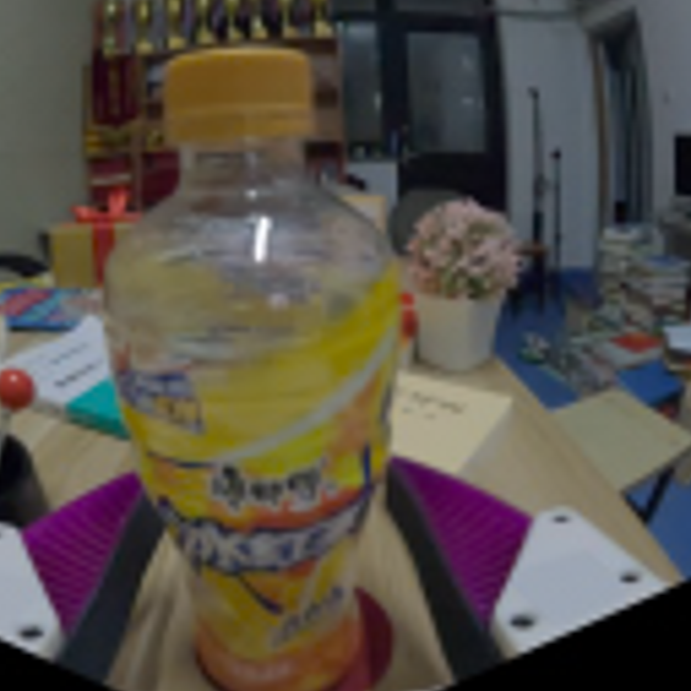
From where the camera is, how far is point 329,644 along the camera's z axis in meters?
0.142

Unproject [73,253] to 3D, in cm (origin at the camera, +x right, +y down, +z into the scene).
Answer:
(-47.5, -15.3, 72.8)

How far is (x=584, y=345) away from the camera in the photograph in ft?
6.393

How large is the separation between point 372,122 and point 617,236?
212.8cm

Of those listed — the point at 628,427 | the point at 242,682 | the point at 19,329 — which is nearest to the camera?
the point at 242,682

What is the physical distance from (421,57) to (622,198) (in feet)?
6.684

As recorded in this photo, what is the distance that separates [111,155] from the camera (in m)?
3.066

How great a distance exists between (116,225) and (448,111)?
10.825ft

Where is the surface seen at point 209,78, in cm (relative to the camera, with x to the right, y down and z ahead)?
(-2.5, -5.1, 7.8)

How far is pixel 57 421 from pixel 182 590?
23.3 cm

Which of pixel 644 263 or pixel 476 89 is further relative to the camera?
pixel 476 89

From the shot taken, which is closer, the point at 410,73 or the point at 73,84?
the point at 73,84

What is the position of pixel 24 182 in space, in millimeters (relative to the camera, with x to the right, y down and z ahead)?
(-1907, -937, 2256)

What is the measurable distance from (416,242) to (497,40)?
12.188ft

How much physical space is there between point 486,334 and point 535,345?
213.8 cm

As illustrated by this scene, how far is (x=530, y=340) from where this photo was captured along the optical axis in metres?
2.518

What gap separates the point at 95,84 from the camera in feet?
9.290

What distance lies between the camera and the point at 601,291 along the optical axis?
2.182 m

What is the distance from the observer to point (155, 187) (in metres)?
3.202

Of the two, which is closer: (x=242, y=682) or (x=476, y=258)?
(x=242, y=682)

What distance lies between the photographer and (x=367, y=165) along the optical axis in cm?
329.5

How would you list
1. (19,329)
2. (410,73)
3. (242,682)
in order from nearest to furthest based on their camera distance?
(242,682), (19,329), (410,73)

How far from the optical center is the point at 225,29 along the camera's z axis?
9.429 ft
